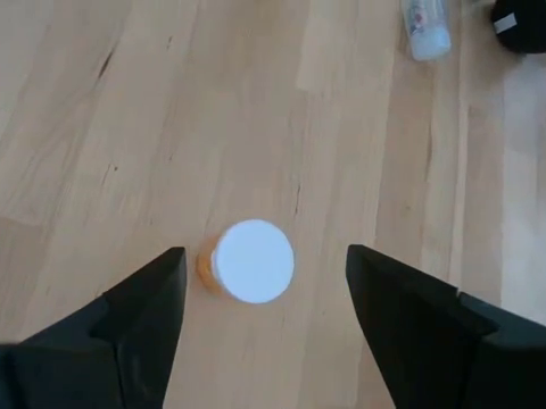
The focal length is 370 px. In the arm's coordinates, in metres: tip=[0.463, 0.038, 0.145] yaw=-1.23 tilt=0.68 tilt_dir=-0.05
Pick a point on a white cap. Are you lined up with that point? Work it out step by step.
White cap: pixel (253, 261)
Spot straight below the gripper: (184, 285)
Gap right in the image ≈ 0.026 m
Gap up in the image ≈ 0.011 m
Image right, in the arm's axes = (cos(yaw), sin(yaw)) = (cos(-1.23), sin(-1.23)) = (0.334, -0.942)
Image up, in the arm's axes = (-sin(yaw), cos(yaw)) = (0.942, 0.334)
Move = gap right · image right + gap up · image up = 0.026 · (0.334, -0.942) + 0.011 · (0.942, 0.334) = (0.019, -0.021) m
New position = tip + move = (0.463, 0.038) + (0.019, -0.021) = (0.482, 0.017) m
Length of the move = √(0.019² + (-0.021)²) = 0.028 m
Lined up (within 0.02 m)? 0.028 ≥ 0.02, so no
